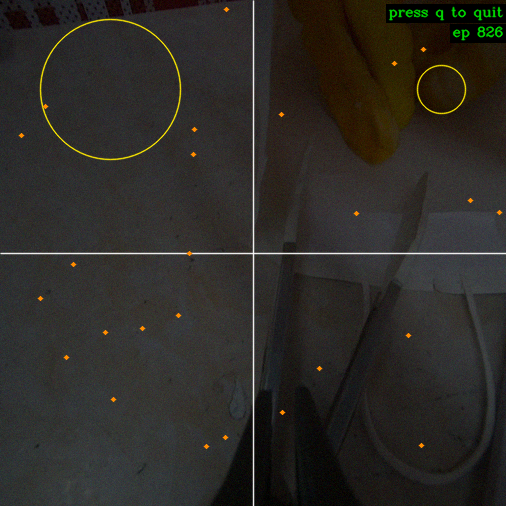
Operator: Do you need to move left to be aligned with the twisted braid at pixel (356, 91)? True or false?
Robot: false
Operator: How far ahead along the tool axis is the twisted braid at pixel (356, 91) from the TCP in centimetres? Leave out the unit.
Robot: 17
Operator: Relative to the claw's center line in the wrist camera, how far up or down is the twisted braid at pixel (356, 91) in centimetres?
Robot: up: 9
